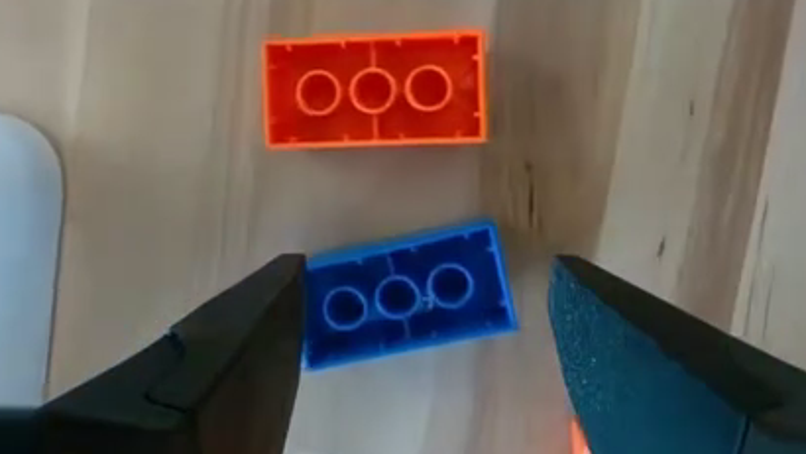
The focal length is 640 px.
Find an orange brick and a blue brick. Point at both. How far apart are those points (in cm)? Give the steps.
Orange brick: pixel (374, 91), depth ≈ 18.6 cm
Blue brick: pixel (405, 295), depth ≈ 19.0 cm
Difference in the image plane ≈ 6.1 cm
Depth difference = 19.0 − 18.6 = 0.4 cm
Distance = √(difference in the image plane² + depth difference²) = √(6.1² + 0.4²) = 6.1 cm
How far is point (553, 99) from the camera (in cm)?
19.9
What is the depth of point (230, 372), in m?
0.067
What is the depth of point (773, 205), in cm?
19.3
